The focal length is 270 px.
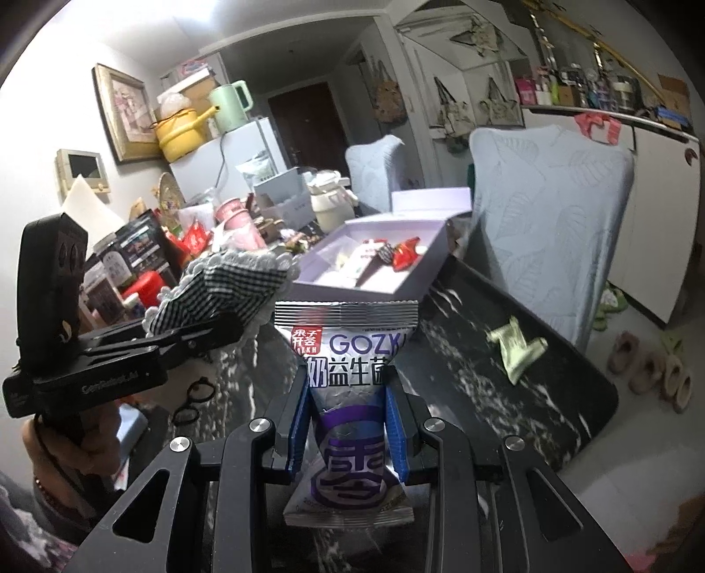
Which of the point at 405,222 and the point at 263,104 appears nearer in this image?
the point at 405,222

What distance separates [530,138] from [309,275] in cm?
59.8

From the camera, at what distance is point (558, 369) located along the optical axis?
21.2 cm

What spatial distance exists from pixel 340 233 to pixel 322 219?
5.55 inches

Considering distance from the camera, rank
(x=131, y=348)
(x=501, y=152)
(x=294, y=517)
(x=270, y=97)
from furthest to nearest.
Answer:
(x=270, y=97) > (x=501, y=152) > (x=131, y=348) > (x=294, y=517)

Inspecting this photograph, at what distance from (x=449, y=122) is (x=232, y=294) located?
223.4cm

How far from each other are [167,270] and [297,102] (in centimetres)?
382.6

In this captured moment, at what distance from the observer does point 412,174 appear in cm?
225.3

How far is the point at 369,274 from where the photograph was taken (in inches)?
18.10

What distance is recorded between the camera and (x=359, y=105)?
2869 millimetres

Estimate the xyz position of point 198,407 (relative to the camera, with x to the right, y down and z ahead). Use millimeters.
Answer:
(-210, 150, 323)

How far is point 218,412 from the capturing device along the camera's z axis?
306 mm

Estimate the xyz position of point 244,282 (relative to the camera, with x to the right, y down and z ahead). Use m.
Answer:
(-0.064, -0.012, 0.161)

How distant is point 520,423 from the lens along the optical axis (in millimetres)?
189

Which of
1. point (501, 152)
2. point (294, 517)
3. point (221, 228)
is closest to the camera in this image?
point (294, 517)

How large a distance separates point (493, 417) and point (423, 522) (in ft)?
0.367

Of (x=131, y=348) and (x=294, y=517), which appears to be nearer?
(x=294, y=517)

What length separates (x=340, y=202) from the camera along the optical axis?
25.11 inches

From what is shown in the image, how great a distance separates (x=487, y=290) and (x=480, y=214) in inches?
14.54

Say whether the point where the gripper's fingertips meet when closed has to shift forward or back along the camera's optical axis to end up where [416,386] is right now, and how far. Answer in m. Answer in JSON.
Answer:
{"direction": "forward", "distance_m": 0.135}

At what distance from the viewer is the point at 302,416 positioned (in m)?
0.083

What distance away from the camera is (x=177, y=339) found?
12.8cm

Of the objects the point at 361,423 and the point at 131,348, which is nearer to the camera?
the point at 361,423

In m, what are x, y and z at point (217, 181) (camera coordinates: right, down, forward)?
(-0.597, -0.545, 1.056)

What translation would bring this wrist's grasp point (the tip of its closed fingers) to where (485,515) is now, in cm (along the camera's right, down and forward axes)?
(9.8, 11.8, 0.1)

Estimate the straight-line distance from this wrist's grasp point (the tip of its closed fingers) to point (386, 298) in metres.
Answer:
0.196

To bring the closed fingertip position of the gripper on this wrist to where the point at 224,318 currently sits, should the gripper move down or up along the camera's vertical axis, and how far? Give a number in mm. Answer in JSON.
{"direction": "up", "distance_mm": 25}
